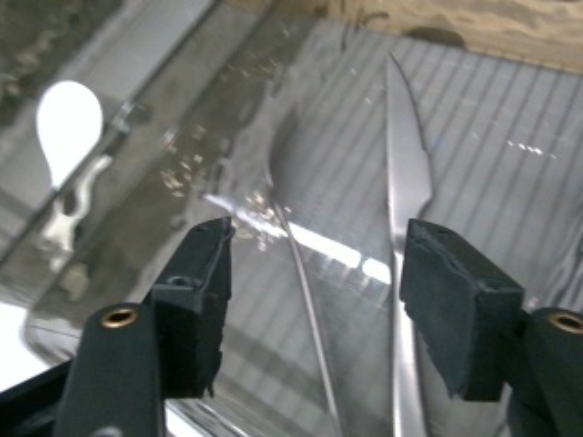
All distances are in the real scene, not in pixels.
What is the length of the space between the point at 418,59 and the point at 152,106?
0.16m

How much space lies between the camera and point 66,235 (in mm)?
156

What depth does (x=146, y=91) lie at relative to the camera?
16.4 centimetres

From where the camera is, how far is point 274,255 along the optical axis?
0.20 m

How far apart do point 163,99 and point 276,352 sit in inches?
4.93

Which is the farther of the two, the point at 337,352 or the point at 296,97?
the point at 296,97

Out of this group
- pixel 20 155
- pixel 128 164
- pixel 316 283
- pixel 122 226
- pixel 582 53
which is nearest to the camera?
pixel 122 226

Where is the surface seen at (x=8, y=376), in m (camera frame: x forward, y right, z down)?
(0.202, -0.149, 0.083)

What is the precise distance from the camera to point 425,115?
223 mm

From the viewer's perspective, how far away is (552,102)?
0.21 m

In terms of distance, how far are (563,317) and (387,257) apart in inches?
4.87

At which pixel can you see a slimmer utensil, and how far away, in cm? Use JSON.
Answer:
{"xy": [306, 290], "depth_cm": 19.1}

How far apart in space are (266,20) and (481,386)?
0.536 feet

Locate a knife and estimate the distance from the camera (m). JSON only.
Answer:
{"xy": [405, 172], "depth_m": 0.209}

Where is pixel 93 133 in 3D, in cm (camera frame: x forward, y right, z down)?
(24.3, -12.4, -5.3)

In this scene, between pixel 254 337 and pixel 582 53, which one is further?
pixel 582 53

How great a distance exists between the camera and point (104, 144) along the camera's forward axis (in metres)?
0.15

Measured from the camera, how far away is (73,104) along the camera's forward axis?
0.809 ft

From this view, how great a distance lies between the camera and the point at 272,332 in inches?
7.32
